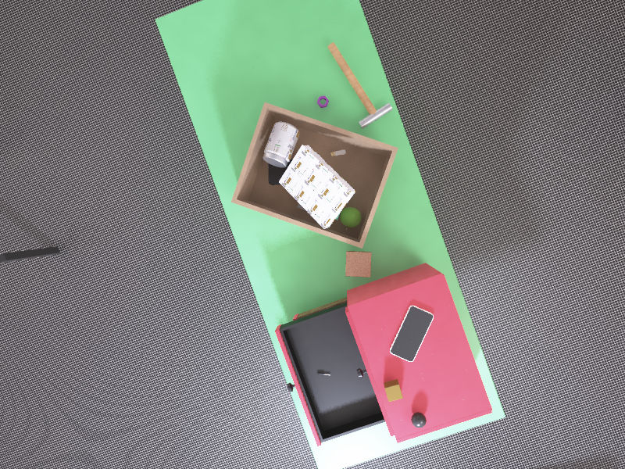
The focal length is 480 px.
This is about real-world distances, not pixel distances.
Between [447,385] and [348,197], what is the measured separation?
57.0 centimetres

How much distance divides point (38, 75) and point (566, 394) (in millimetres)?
2816

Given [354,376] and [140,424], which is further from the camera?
[140,424]

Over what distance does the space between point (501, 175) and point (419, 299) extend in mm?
1094

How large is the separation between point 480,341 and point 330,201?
1240 millimetres

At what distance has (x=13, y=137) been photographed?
7.381 ft

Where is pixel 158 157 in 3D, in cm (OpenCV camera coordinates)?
(-71.1, -35.5, 221.1)

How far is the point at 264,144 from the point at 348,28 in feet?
1.479

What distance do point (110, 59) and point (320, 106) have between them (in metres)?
1.250

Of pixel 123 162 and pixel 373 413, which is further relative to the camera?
pixel 123 162

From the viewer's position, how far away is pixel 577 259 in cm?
211.4

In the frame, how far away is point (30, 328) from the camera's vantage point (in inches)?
90.23

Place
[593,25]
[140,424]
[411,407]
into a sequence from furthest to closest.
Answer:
[140,424]
[593,25]
[411,407]

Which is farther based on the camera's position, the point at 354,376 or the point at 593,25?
the point at 593,25

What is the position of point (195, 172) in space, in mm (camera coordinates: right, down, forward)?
(-537, -285, 2203)

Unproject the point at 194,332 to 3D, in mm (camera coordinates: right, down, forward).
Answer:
(-550, 458, 2241)

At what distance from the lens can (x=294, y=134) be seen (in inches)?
54.01

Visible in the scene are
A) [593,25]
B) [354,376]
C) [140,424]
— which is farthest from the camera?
[140,424]

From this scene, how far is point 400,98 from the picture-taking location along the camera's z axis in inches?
83.78

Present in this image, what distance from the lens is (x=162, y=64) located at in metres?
2.188

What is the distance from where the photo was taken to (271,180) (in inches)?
56.52

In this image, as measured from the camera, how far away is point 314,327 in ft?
4.788

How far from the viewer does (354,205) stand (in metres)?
1.525
